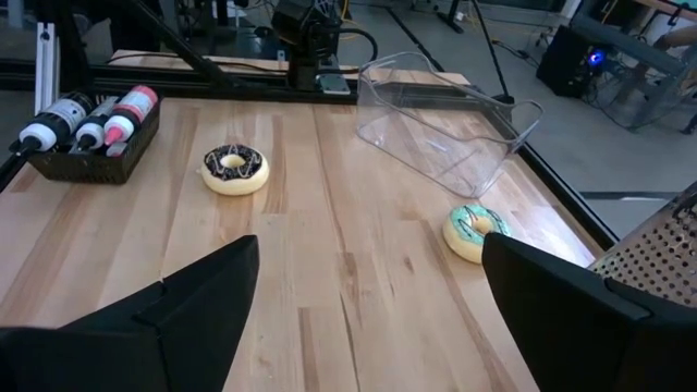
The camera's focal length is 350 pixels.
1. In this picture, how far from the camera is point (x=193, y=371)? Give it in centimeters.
Depth: 7 cm.
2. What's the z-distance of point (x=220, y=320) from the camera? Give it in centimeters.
Roughly 8 cm.
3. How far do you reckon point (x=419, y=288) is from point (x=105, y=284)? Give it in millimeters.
About 311 mm.
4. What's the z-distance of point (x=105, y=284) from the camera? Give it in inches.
13 in.
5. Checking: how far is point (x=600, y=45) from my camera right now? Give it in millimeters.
2985 mm.
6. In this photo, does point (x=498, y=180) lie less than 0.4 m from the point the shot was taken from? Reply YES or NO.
NO
